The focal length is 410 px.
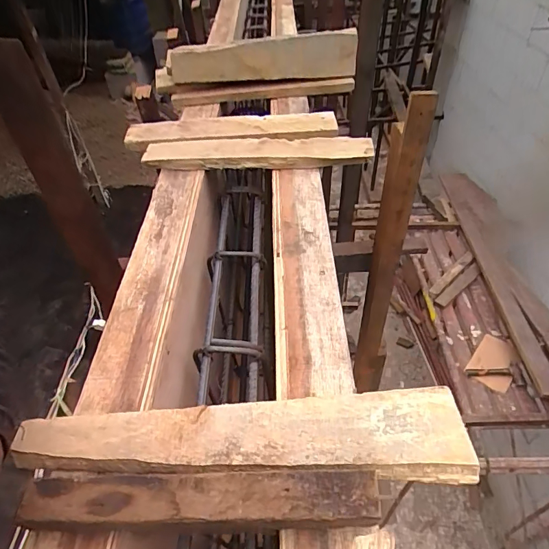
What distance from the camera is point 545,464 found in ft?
5.435

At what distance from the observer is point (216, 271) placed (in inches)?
21.38

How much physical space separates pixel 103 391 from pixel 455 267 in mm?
2286

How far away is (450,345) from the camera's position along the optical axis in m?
2.094

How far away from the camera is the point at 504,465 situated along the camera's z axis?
1.639 metres

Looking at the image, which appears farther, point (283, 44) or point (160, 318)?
point (283, 44)

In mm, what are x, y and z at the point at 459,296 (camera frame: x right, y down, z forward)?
(1007, 121, 2217)

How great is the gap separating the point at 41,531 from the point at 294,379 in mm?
216

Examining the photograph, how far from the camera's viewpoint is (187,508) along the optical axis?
26.6 centimetres

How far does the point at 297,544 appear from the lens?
10.91 inches

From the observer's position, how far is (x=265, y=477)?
276 millimetres

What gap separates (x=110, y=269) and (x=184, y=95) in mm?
450

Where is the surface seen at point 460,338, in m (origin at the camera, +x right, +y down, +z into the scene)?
(0.953, 0.328, 2.083)

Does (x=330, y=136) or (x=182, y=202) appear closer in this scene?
(x=182, y=202)

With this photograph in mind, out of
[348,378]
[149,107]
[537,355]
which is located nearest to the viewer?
[348,378]

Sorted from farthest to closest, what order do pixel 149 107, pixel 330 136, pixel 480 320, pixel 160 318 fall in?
pixel 480 320, pixel 149 107, pixel 330 136, pixel 160 318

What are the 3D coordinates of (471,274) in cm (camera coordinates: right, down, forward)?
(109.4, 0.2, 226.6)

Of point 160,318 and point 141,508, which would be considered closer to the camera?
point 141,508

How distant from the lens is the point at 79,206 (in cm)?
81.5

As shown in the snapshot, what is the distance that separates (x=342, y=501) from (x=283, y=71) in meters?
0.710

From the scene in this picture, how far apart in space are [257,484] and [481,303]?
7.399ft

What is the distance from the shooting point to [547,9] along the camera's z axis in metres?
2.066

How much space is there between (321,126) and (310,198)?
0.576 ft
